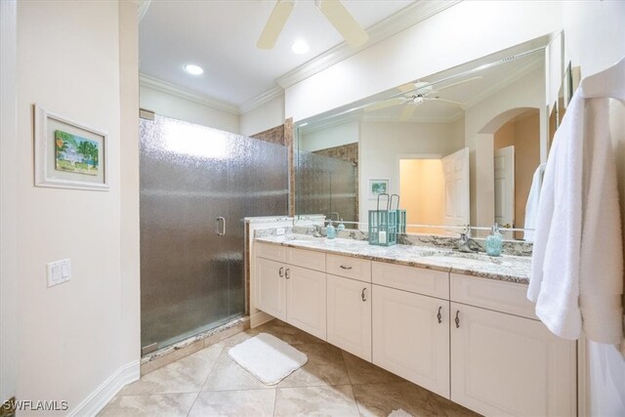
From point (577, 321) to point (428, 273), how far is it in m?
0.73

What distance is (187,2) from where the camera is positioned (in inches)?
73.7

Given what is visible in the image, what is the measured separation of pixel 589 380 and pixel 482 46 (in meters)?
1.88

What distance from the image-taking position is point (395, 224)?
2.02 meters

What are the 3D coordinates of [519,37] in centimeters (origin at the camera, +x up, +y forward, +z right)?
(104, 150, 126)

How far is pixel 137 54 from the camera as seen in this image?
5.66ft

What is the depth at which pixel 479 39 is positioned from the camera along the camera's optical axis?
164 centimetres

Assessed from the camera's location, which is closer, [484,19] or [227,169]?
[484,19]

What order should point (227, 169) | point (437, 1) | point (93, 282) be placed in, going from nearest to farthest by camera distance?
point (93, 282)
point (437, 1)
point (227, 169)

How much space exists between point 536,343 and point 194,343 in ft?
7.35

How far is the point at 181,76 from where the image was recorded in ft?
9.46

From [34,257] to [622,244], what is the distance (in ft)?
6.83

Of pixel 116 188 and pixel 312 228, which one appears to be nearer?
pixel 116 188

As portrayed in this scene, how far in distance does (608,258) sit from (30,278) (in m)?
2.05

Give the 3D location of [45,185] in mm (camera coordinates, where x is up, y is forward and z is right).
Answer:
(110, 1149, -1251)

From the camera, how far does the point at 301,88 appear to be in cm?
277

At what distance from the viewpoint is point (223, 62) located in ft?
8.56

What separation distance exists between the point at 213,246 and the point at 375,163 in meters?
1.67

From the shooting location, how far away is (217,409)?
145cm

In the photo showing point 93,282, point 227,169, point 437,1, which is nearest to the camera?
point 93,282

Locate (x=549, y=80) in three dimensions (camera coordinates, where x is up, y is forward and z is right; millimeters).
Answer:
(749, 1437, 1386)

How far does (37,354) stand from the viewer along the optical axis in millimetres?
1127
